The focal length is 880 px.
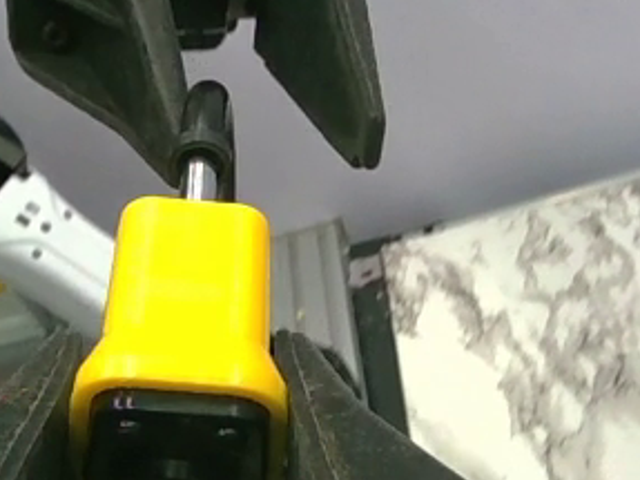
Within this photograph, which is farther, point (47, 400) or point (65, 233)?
point (65, 233)

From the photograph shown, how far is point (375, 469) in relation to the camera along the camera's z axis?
87mm

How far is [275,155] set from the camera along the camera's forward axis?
0.80 m

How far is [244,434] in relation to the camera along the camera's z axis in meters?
0.11

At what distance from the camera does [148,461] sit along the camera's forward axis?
10.8 centimetres

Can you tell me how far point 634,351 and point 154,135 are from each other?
0.56 metres

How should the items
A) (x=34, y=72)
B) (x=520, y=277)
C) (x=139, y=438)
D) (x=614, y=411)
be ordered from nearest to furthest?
(x=139, y=438) → (x=34, y=72) → (x=614, y=411) → (x=520, y=277)

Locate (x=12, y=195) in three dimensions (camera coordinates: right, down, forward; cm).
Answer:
(-18.9, -2.7, 52.1)

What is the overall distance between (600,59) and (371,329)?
29.7cm

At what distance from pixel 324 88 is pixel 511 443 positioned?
0.49 meters

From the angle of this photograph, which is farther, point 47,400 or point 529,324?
point 529,324

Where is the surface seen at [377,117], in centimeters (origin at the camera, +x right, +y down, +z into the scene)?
(1.2, -2.6, 18.8)

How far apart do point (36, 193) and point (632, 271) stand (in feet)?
1.51

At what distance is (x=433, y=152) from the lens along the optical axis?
810 millimetres

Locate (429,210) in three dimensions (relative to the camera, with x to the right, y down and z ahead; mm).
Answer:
(102, -28, 854)

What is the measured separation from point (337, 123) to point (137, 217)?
8.1 cm

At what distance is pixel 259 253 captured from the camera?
12.8 centimetres

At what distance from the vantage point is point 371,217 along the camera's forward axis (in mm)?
857

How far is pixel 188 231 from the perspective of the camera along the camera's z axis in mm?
125

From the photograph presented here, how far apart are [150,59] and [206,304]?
0.252ft

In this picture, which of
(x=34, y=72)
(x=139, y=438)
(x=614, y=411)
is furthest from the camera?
(x=614, y=411)

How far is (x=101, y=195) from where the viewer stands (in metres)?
0.81
